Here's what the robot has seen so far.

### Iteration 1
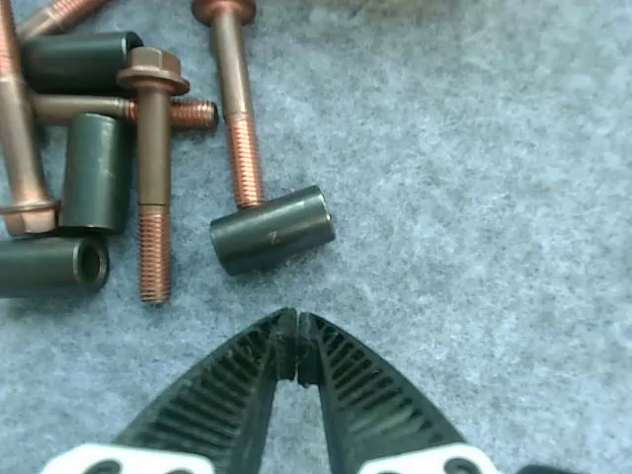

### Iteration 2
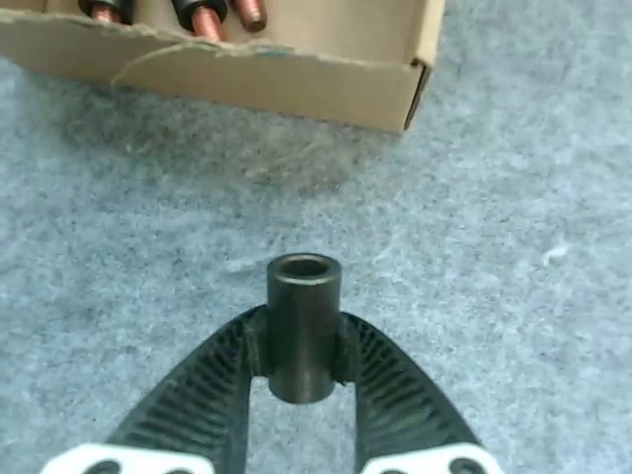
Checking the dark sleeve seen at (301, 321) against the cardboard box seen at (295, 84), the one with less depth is the dark sleeve.
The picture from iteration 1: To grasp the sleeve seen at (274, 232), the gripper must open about 1.7 cm.
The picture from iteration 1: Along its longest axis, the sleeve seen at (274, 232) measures 3.5 cm.
